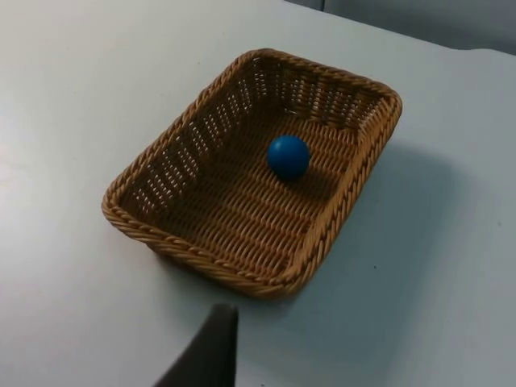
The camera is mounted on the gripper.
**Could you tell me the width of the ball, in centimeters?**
4.6 cm

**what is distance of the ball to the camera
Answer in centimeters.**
50.6 cm

